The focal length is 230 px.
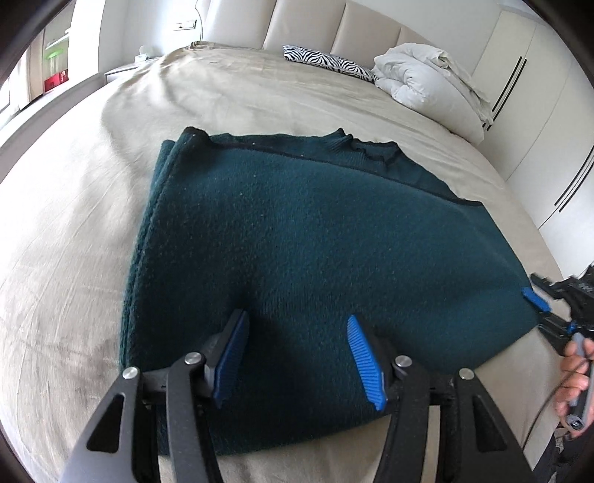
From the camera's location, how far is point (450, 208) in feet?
0.698

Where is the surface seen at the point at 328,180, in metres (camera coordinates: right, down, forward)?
(0.027, -0.061, 0.182)

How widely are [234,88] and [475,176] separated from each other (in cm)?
63.8

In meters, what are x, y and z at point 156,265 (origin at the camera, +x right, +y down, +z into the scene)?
(-0.072, 0.007, 0.101)

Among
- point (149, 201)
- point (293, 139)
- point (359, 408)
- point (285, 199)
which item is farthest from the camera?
point (293, 139)

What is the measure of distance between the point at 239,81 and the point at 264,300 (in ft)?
1.624

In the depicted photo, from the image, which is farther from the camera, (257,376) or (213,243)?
(213,243)

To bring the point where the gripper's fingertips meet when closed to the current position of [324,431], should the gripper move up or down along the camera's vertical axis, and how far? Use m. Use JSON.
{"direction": "down", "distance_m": 0.053}

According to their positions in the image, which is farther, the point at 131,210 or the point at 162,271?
the point at 131,210

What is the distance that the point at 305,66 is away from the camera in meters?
0.865

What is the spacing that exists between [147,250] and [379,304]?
139mm

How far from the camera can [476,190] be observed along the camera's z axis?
15.27 inches

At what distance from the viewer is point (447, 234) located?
7.19 inches

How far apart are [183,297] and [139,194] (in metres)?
0.102

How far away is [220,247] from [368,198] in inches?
5.07

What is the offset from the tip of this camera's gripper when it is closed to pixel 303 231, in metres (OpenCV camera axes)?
(0.005, -0.049, 0.016)

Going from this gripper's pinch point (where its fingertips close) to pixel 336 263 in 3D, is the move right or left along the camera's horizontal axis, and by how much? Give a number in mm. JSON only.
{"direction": "right", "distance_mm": 26}

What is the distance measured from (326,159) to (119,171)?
210 mm

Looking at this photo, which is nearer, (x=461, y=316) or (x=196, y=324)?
(x=196, y=324)

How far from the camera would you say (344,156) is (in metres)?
0.244

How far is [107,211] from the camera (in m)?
0.124

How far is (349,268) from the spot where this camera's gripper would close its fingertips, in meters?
0.043

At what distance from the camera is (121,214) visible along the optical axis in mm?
127

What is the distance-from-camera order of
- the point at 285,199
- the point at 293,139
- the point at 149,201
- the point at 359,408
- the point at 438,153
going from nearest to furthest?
1. the point at 359,408
2. the point at 149,201
3. the point at 285,199
4. the point at 293,139
5. the point at 438,153

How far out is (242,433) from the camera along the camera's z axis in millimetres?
77

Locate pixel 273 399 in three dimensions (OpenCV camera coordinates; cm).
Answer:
(-1.0, 6.8, 9.0)

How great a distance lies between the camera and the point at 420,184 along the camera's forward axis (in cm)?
26.4
